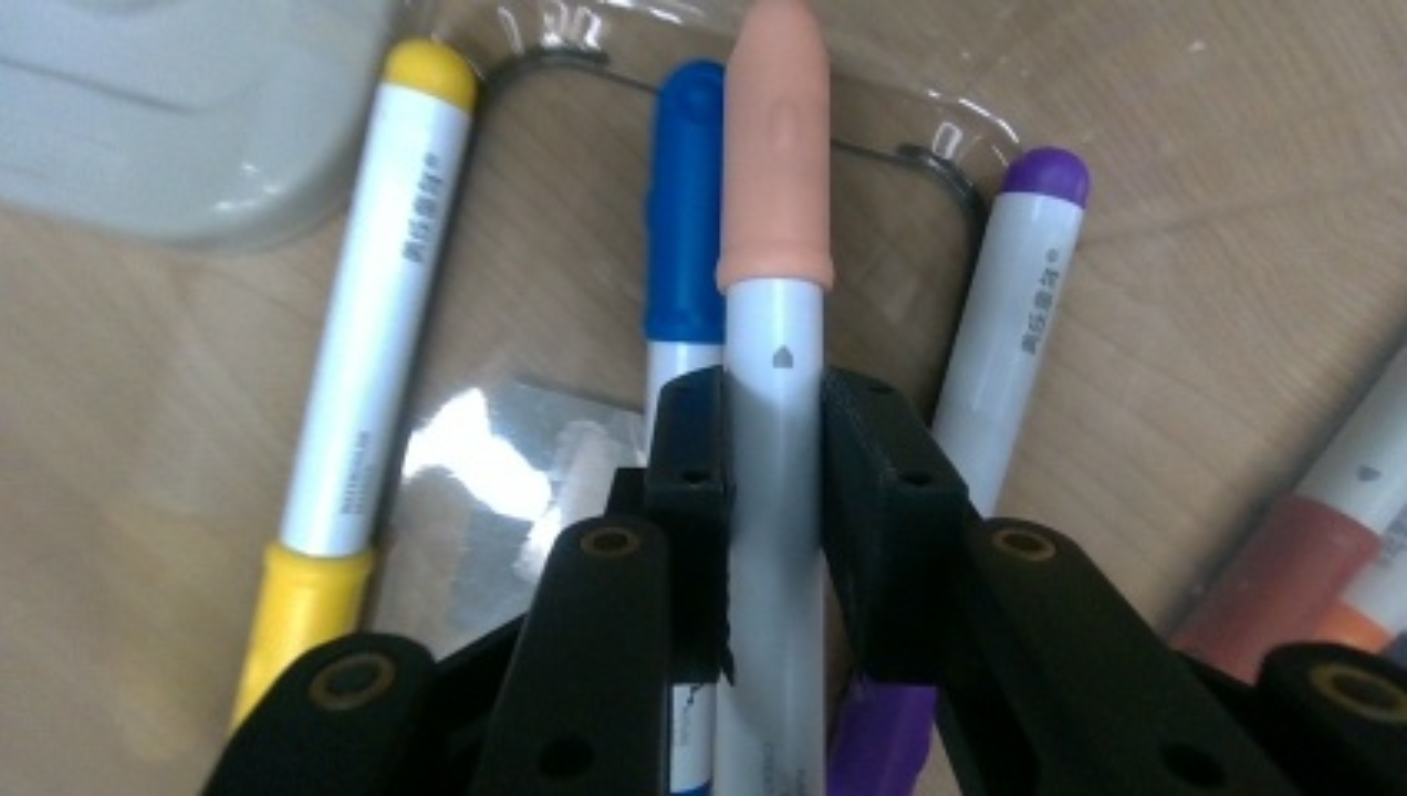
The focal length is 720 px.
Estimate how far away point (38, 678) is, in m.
0.147
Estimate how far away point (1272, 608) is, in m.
0.136
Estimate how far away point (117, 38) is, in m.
0.128
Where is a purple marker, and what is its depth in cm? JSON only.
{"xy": [1010, 313], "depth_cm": 12.6}
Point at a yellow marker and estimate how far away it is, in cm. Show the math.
Pixel: (356, 313)
Edge pixels: (317, 377), (401, 396)
Size in pixels = √((401 - 317)² + (396 - 377)²) = 86 px
Real size ≈ 1.4 cm
Depth = focal length × real size / size in pixels = 720 × 1.4 / 86 = 11.7 cm
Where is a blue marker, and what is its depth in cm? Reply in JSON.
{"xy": [685, 213], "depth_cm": 11.8}
